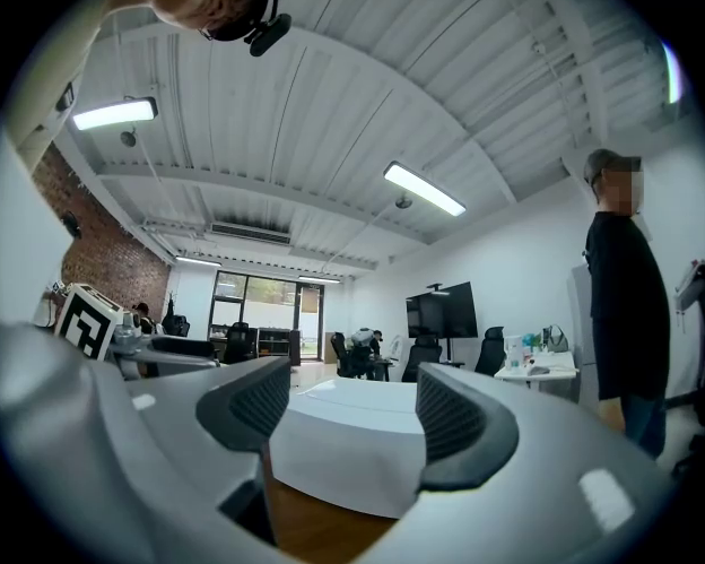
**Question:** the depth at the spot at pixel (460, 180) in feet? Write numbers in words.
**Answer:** Six feet.

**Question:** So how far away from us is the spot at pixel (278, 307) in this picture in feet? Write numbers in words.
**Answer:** Thirteen feet.

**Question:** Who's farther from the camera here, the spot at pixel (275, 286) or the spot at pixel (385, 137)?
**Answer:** The spot at pixel (275, 286).

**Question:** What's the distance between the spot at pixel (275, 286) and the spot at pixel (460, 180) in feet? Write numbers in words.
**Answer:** Fourteen feet.

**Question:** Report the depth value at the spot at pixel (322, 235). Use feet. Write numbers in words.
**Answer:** Ten feet.

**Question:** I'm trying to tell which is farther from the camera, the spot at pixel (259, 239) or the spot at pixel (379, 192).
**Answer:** The spot at pixel (259, 239).

